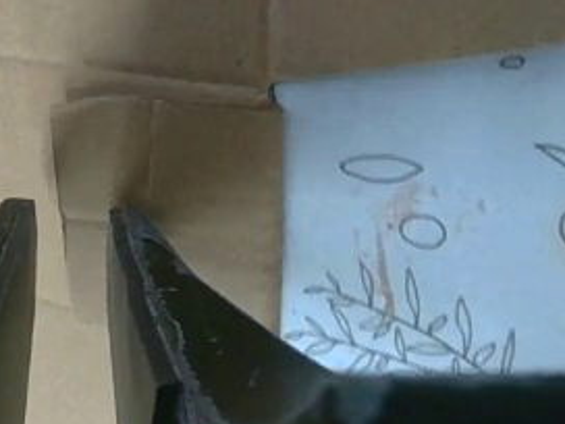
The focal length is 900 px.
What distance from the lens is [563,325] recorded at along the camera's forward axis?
14.0 centimetres

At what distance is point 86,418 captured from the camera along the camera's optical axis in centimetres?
18.0

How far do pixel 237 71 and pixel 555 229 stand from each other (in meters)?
0.049

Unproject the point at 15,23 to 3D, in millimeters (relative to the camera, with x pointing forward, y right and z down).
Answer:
(145, -45, -32)

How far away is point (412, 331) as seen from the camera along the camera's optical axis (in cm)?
14.9

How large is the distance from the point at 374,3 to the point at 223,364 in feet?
0.205

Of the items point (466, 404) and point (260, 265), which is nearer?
point (466, 404)

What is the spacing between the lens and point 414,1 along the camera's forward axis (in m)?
0.124

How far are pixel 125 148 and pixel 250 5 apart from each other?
0.109 feet

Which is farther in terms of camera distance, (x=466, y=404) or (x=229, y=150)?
(x=229, y=150)

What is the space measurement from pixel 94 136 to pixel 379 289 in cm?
5.1

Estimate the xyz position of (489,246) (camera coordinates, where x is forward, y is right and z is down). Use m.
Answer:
(0.138, 0.028, 0.004)

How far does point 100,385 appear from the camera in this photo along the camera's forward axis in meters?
0.175

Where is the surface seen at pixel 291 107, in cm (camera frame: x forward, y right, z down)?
(13.7, 0.1, -1.6)

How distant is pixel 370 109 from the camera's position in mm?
133

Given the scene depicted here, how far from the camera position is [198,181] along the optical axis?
0.486 ft

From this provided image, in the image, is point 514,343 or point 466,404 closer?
point 466,404

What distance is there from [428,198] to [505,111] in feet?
0.056

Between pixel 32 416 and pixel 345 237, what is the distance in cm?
8.2

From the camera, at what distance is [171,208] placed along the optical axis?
0.152m

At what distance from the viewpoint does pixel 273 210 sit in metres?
0.147
